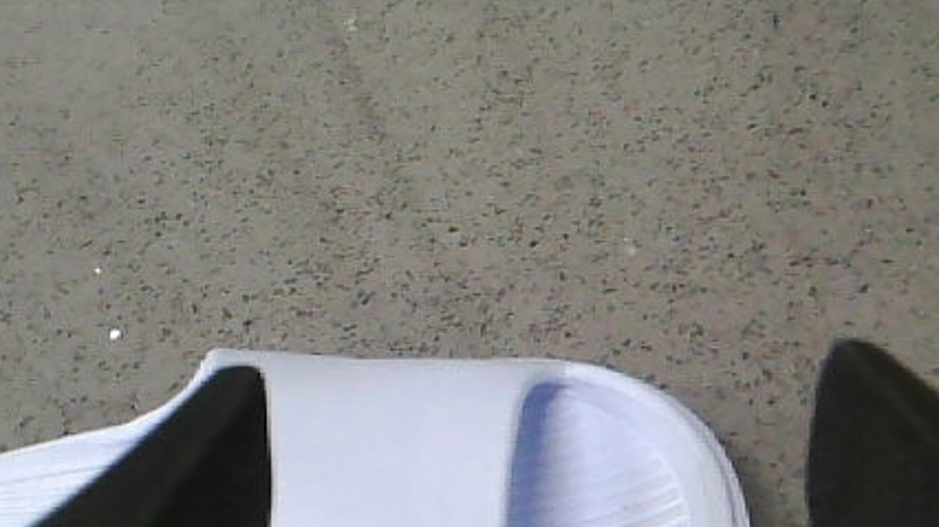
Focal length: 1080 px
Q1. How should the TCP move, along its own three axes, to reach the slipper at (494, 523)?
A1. Left by 1.0 centimeters, down by 8.7 centimeters and forward by 8.9 centimeters.

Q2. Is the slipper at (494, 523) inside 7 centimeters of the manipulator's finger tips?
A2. No.

